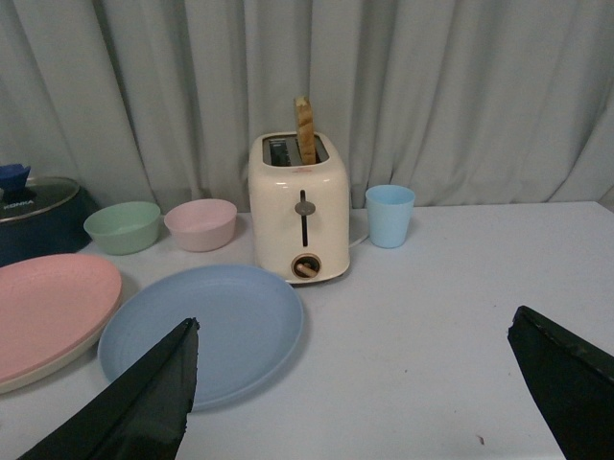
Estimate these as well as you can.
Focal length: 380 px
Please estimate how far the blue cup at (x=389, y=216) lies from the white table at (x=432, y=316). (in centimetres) 16.7
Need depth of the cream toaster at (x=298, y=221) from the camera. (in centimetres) 47.7
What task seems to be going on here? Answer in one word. Toasting
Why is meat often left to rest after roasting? To help it keep its juices
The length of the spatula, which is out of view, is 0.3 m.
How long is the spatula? The spatula is 0.3 m long.
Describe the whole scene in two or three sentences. A white table holds pastel-coloured kitchenware, including plates, bowls and a cup, along with a cream appliance near the back. A dark pot with a lid is partly visible at the left edge, and pale curtains hang behind the table. Dark gripper fingers show at both sides of the view.
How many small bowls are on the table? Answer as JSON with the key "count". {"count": 2}
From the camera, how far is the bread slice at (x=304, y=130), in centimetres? 51.1
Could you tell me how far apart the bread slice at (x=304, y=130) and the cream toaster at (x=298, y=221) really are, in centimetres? 12.8
